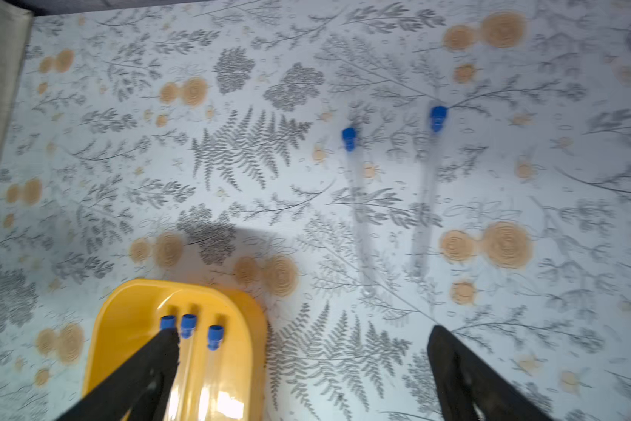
### If you had to point to where the blue cap near (216, 330) is, would you point left or right of centre?
left

### Suppose a check flags an error unless the blue cap near (216, 330) sits right of the gripper from the camera's view. Would the check pass?
no

